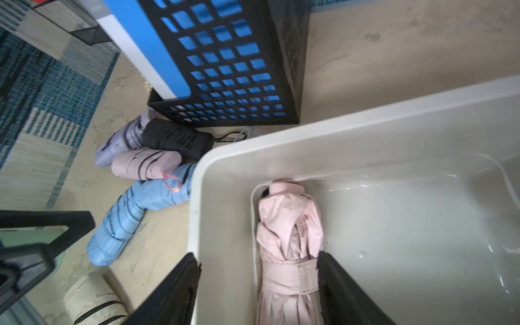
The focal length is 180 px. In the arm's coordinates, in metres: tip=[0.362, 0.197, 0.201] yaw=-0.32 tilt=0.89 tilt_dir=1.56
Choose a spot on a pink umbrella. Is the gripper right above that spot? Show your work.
Pink umbrella: at (289, 233)
Going straight down, the gripper lands at: (298, 250)
Error right in the picture ≈ -0.003 m
Error up in the picture ≈ 0.017 m
Picture right, in the arm's axes = (cos(yaw), sin(yaw)) = (cos(-0.32), sin(-0.32)) = (0.949, -0.315)
Picture up, in the arm's axes = (-sin(yaw), cos(yaw)) = (0.315, 0.949)
Move = error right · picture right + error up · picture up = -0.003 · (0.949, -0.315) + 0.017 · (0.315, 0.949) = (0.003, 0.017) m
Goal = tip + move = (0.362, 0.197) + (0.003, 0.017) = (0.365, 0.214) m
Distance to move = √(0.003² + 0.017²) = 0.017 m
Lined up (within 0.02 m)? 0.017 < 0.02, so yes
